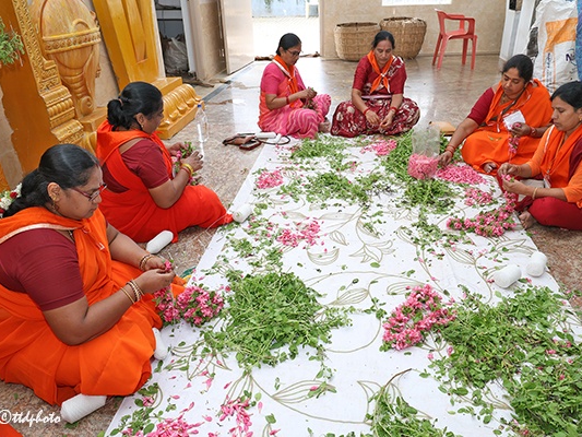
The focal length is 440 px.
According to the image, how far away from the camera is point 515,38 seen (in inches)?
288

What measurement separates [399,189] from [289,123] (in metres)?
1.63

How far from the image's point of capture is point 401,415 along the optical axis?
1666 mm

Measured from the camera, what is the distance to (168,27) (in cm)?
834

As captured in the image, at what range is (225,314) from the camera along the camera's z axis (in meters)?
2.20

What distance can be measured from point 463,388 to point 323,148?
284 cm

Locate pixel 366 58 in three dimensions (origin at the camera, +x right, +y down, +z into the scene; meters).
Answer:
(0.76, -1.61, 4.44)

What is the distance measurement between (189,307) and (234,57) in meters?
6.87

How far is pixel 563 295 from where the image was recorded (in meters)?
2.23

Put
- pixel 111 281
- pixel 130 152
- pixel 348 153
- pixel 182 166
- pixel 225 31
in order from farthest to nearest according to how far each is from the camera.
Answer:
pixel 225 31
pixel 348 153
pixel 182 166
pixel 130 152
pixel 111 281

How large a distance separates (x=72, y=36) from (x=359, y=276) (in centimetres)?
303

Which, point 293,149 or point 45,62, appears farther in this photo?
point 293,149

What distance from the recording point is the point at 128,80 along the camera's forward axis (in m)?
4.80

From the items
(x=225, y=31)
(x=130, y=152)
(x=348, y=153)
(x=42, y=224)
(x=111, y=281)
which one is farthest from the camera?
(x=225, y=31)

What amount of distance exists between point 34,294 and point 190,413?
73 cm

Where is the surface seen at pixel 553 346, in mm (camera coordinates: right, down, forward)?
(1130, 553, 1882)

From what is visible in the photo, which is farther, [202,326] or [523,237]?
[523,237]

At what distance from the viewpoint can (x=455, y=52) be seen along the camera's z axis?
9.19m

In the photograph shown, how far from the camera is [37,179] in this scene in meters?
1.63

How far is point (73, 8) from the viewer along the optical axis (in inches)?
145

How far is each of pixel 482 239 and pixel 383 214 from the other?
0.66m

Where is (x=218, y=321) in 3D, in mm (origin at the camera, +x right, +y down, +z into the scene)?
(-352, 505, 2180)

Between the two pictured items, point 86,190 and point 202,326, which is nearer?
point 86,190
